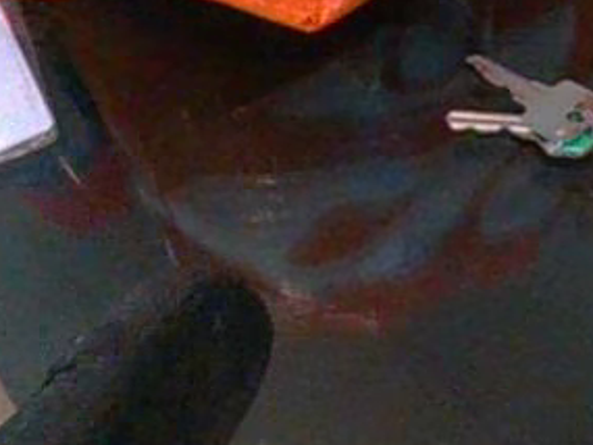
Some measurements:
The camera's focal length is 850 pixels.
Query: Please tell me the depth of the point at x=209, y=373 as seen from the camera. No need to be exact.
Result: roughly 9 cm
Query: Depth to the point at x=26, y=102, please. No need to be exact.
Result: roughly 30 cm
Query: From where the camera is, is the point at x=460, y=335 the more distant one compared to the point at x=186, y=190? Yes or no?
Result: no
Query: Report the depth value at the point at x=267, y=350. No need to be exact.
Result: roughly 10 cm
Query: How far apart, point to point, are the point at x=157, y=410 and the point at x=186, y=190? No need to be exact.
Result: roughly 21 cm
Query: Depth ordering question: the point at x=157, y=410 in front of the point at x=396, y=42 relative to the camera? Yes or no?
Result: yes
